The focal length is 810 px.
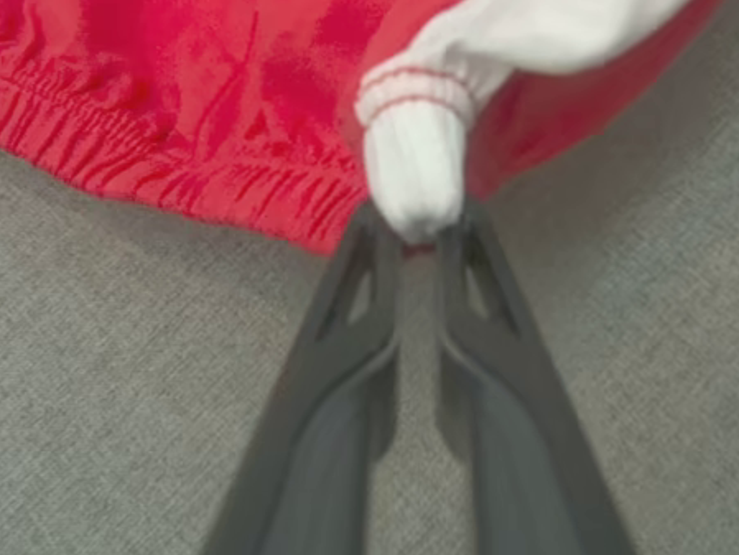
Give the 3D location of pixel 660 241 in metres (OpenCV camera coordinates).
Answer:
(0.069, -0.009, 0.189)

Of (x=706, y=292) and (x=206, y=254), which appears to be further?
(x=206, y=254)

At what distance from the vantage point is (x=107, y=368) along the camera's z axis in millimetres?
204

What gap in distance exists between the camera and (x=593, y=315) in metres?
0.188

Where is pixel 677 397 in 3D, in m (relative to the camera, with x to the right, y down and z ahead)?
(0.069, 0.027, 0.183)

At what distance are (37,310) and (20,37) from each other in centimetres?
7.0

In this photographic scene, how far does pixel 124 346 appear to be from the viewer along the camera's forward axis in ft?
0.671

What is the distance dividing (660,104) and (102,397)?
15.5 centimetres

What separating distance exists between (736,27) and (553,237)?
0.237 feet

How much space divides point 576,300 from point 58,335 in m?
0.129

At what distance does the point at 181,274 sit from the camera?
20.6cm

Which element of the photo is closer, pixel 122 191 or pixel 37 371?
pixel 122 191

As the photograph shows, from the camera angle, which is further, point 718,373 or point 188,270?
point 188,270

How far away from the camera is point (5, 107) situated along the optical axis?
7.71 inches

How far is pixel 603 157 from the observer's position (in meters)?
0.194

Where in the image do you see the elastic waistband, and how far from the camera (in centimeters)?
(81, 135), 19.1 centimeters

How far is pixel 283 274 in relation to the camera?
20.1cm

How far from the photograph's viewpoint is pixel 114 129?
190mm
